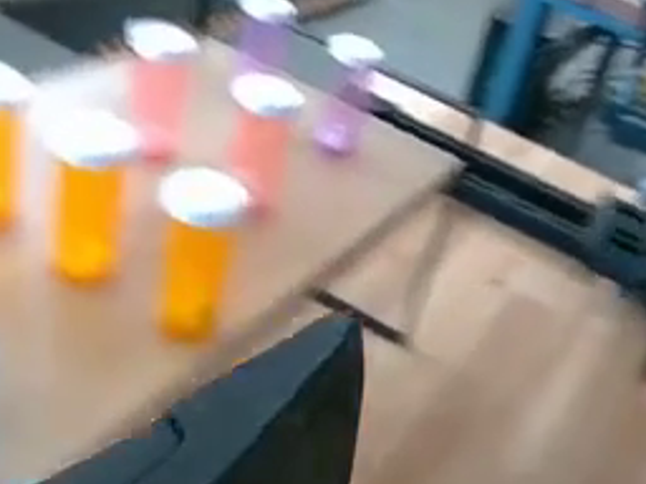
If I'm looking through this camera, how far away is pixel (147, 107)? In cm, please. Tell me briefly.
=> The camera is 41.3 centimetres from pixel (147, 107).
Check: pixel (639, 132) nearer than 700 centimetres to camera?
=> yes
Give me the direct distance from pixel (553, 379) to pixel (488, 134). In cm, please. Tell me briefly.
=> Approximately 37.4 centimetres.
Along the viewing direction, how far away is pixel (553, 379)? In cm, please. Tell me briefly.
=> 56.7 centimetres or so.
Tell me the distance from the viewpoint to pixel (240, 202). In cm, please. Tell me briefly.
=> Around 29.7 centimetres.
